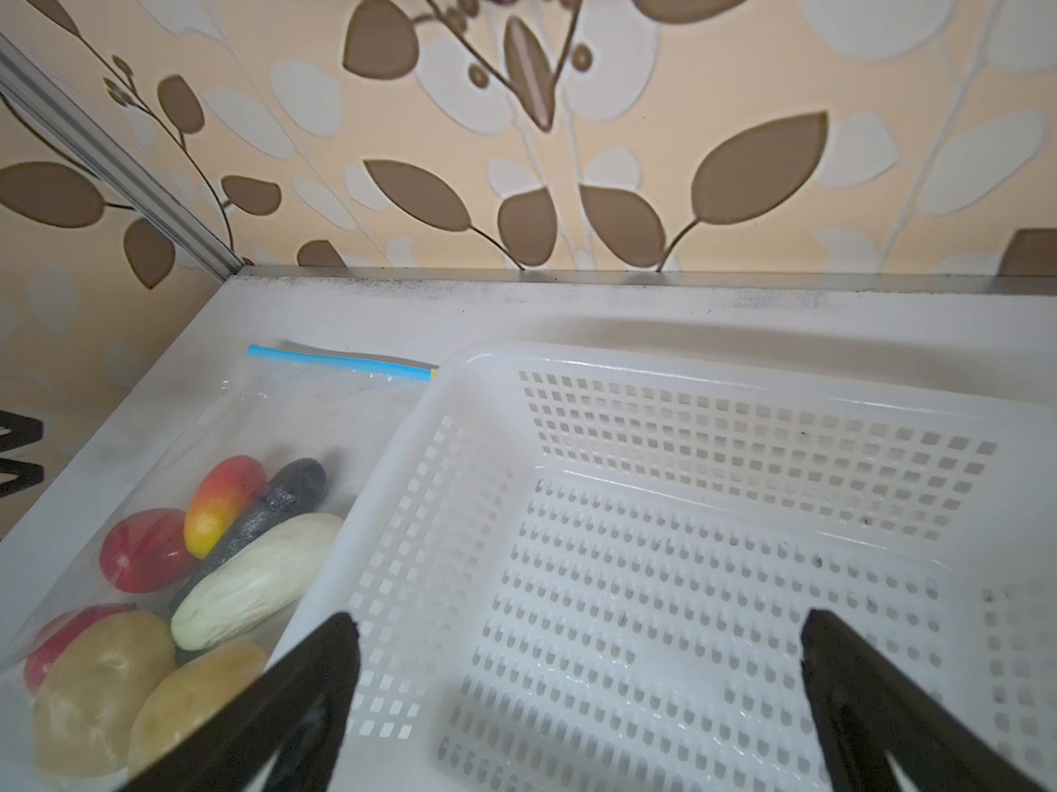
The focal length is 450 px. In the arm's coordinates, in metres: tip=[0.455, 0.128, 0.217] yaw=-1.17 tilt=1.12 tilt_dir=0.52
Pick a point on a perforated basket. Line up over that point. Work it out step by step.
Perforated basket: at (612, 515)
Going straight down, the gripper lands at: (660, 703)
Gap right in the picture ~ -0.022 m
Gap up in the picture ~ 0.104 m
Picture right, in the arm's axes = (cos(yaw), sin(yaw)) = (cos(-1.17), sin(-1.17)) = (0.390, -0.921)
Picture up, in the arm's axes = (-sin(yaw), cos(yaw)) = (0.921, 0.390)
Move = gap right * picture right + gap up * picture up = -0.022 * (0.390, -0.921) + 0.104 * (0.921, 0.390) = (0.087, 0.061) m
New position = tip + move = (0.455, 0.128) + (0.087, 0.061) = (0.542, 0.189) m
Distance to move = sqrt(0.087**2 + 0.061**2) = 0.106 m
Lined up to begin with (within 0.02 m)? 0.106 >= 0.02, so no
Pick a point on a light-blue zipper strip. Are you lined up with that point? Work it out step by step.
Light-blue zipper strip: at (356, 364)
Going straight down, the gripper lands at: (660, 703)
Gap right in the picture ~ -0.281 m
Gap up in the picture ~ 0.277 m
Picture right, in the arm's axes = (cos(yaw), sin(yaw)) = (cos(-1.17), sin(-1.17)) = (0.390, -0.921)
Picture up, in the arm's axes = (-sin(yaw), cos(yaw)) = (0.921, 0.390)
Move = gap right * picture right + gap up * picture up = -0.281 * (0.390, -0.921) + 0.277 * (0.921, 0.390) = (0.146, 0.367) m
New position = tip + move = (0.455, 0.128) + (0.146, 0.367) = (0.601, 0.495) m
Distance to move = sqrt(0.146**2 + 0.367**2) = 0.395 m
Lined up (within 0.02 m)? 0.395 >= 0.02, so no
